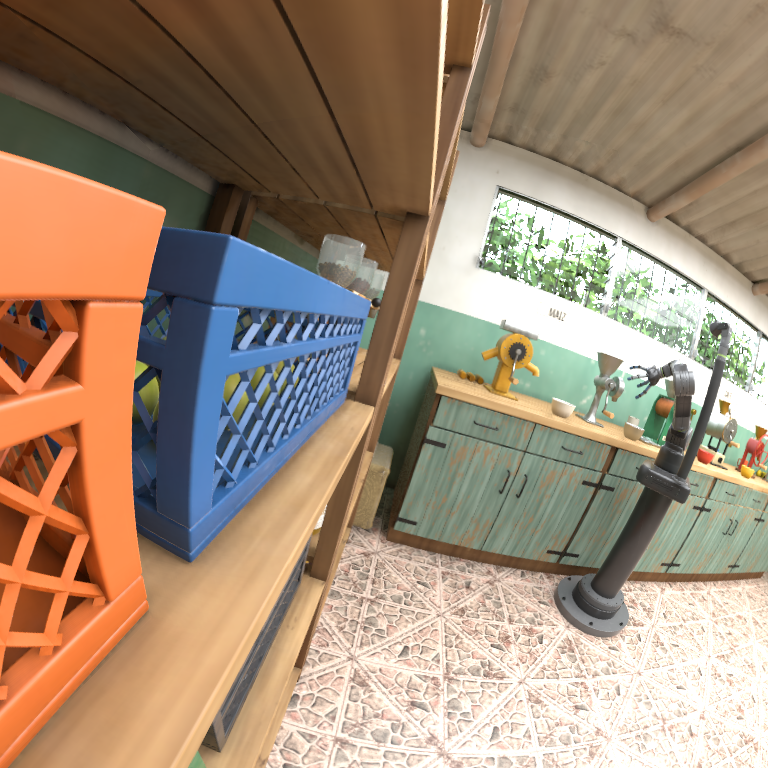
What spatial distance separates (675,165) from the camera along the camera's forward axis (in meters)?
1.276

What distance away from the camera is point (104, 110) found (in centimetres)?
22.9

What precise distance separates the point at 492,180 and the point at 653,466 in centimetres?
189.7

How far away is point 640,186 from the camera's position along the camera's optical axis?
1.640 meters

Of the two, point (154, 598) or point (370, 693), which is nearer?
point (154, 598)

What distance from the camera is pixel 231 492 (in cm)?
19.6

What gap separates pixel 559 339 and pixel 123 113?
2.296m

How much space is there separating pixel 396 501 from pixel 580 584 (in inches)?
44.31

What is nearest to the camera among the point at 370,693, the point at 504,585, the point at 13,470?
the point at 13,470

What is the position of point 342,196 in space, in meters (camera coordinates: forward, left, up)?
(0.530, 0.071, 0.321)

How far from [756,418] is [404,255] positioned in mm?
3778

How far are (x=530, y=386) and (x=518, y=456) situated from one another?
74.2 centimetres

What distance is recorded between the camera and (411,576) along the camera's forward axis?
145.1 centimetres

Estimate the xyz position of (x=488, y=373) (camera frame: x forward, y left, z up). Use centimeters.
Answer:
(210.2, -65.6, 6.6)

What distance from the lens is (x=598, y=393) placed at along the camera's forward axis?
1.701m

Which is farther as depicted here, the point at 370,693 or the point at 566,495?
the point at 566,495

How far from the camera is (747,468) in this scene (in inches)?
57.63

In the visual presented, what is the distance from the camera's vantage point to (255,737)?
27.8 cm

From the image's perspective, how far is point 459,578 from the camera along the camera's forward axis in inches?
59.13

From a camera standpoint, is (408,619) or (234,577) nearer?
(234,577)

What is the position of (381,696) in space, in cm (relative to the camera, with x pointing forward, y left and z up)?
(78.5, 0.8, -99.8)

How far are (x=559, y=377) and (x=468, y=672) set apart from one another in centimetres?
178.3

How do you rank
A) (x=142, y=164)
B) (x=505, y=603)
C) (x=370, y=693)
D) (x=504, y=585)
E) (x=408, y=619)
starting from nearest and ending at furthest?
(x=142, y=164) < (x=370, y=693) < (x=408, y=619) < (x=505, y=603) < (x=504, y=585)
